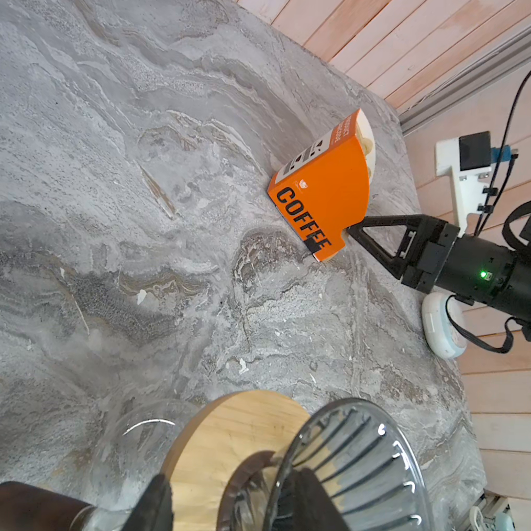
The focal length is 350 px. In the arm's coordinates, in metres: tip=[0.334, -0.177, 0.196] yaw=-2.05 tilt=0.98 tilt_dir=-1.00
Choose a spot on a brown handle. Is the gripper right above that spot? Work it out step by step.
Brown handle: pixel (33, 509)
Going straight down, the gripper lands at: (59, 453)
Offset right in the picture: about -0.023 m
Offset up in the picture: about -0.018 m
Picture right, in the arm's axes = (cos(yaw), sin(yaw)) = (cos(-2.05), sin(-2.05)) = (-0.461, -0.887)
Picture up, in the arm's axes = (-sin(yaw), cos(yaw)) = (0.887, -0.461)
Move = offset right * picture right + offset up * picture up = -0.023 * (-0.461, -0.887) + (-0.018) * (0.887, -0.461) = (-0.005, 0.029) m
Target = tip + move = (0.334, -0.177) + (-0.005, 0.029) = (0.329, -0.148) m
Length of the move = sqrt((-0.005)^2 + 0.029^2) = 0.029 m
Lined up (within 0.02 m)? 0.029 >= 0.02, so no
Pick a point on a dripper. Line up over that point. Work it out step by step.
Dripper: pixel (366, 471)
Going straight down, the gripper lands at: (59, 453)
Offset right in the picture: about 0.106 m
Offset up in the picture: about -0.005 m
Picture right, in the arm's axes = (cos(yaw), sin(yaw)) = (cos(-2.05), sin(-2.05)) = (-0.461, -0.887)
Picture up, in the arm's axes = (-sin(yaw), cos(yaw)) = (0.887, -0.461)
Move = offset right * picture right + offset up * picture up = 0.106 * (-0.461, -0.887) + (-0.005) * (0.887, -0.461) = (-0.053, -0.092) m
Target = tip + move = (0.334, -0.177) + (-0.053, -0.092) = (0.281, -0.269) m
Length of the move = sqrt((-0.053)^2 + (-0.092)^2) = 0.106 m
Lined up before the move (within 0.02 m)? 0.106 >= 0.02, so no
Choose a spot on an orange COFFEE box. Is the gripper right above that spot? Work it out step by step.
Orange COFFEE box: pixel (324, 194)
Going straight down, the gripper lands at: (59, 453)
Offset right in the picture: about 0.220 m
Offset up in the picture: about 0.240 m
Picture right, in the arm's axes = (cos(yaw), sin(yaw)) = (cos(-2.05), sin(-2.05)) = (-0.461, -0.887)
Picture up, in the arm's axes = (-sin(yaw), cos(yaw)) = (0.887, -0.461)
Move = offset right * picture right + offset up * picture up = 0.220 * (-0.461, -0.887) + 0.240 * (0.887, -0.461) = (0.111, -0.306) m
Target = tip + move = (0.334, -0.177) + (0.111, -0.306) = (0.445, -0.483) m
Length of the move = sqrt(0.111^2 + (-0.306)^2) = 0.326 m
Lined up (within 0.02 m)? 0.326 >= 0.02, so no
